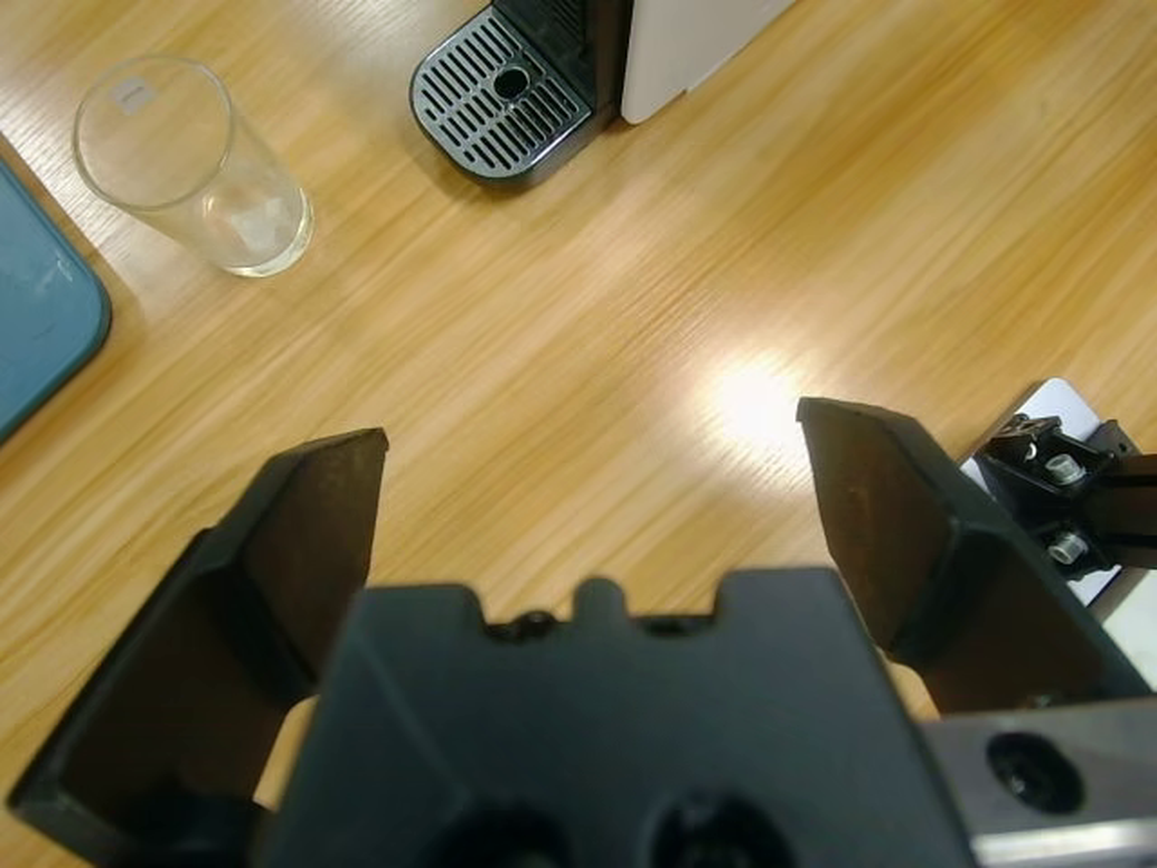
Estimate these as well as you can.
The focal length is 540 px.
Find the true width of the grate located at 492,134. Probably around 3 in.
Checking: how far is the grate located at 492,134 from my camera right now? It's roughly 11 in from the lens.
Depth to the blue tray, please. About 12 in from the camera.
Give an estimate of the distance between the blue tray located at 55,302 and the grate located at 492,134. It's about 10 in.
